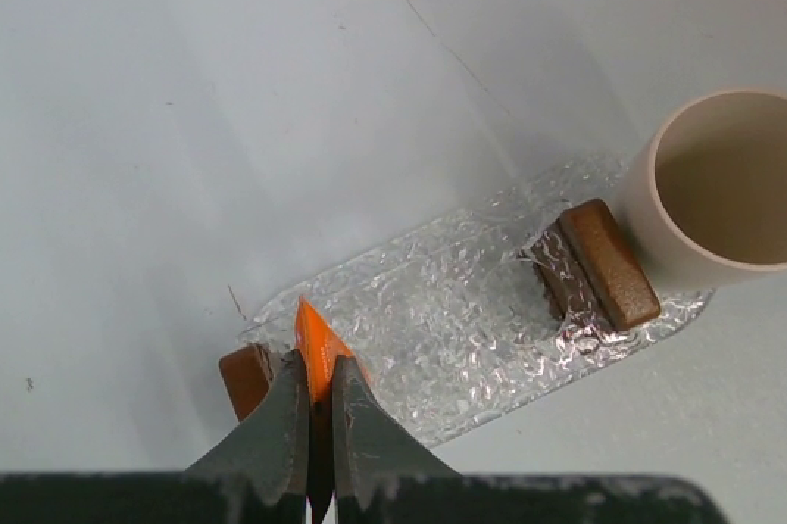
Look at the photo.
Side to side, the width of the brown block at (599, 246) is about 2 centimetres.
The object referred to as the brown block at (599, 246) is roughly 6 centimetres long.
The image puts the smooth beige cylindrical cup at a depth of 29 centimetres.
